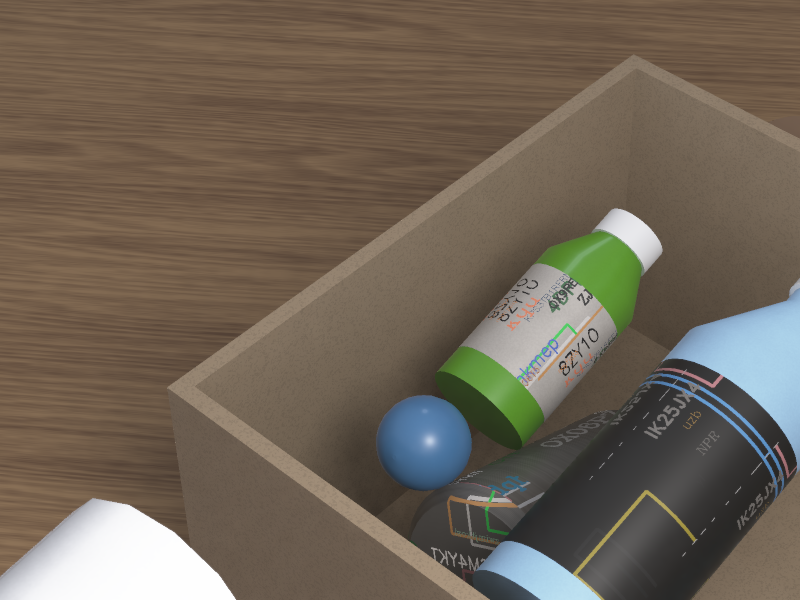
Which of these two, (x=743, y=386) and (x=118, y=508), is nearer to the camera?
(x=118, y=508)

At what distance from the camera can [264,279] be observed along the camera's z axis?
1.09m

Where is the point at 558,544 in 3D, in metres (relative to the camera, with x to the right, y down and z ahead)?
(0.058, 0.090, 0.723)

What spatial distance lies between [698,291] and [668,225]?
3.8cm

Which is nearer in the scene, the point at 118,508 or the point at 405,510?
the point at 118,508

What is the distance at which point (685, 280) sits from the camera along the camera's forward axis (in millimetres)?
995

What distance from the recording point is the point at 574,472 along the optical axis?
74.9 centimetres

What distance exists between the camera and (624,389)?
1015mm

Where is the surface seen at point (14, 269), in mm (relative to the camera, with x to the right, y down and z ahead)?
(-215, -17, 1096)

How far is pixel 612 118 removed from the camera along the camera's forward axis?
3.097ft

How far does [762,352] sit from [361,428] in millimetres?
221

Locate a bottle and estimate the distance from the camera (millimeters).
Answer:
[549, 330], 838 millimeters

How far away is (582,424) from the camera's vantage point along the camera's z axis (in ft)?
2.84

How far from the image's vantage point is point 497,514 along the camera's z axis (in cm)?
79.4

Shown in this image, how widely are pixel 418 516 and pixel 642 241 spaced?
0.517ft

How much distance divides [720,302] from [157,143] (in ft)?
1.22

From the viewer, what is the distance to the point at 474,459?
0.98m

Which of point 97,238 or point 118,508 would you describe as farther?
point 97,238
